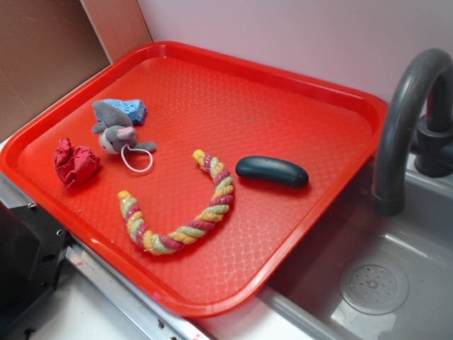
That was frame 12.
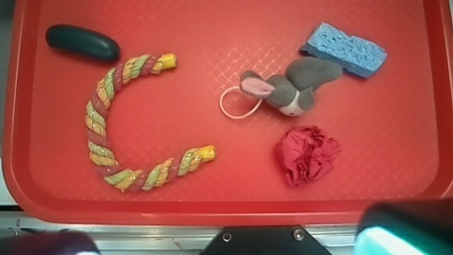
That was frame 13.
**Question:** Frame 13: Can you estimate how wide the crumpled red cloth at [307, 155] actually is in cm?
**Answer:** 4.7

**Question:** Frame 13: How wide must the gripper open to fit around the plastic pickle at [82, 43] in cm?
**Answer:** 2.4

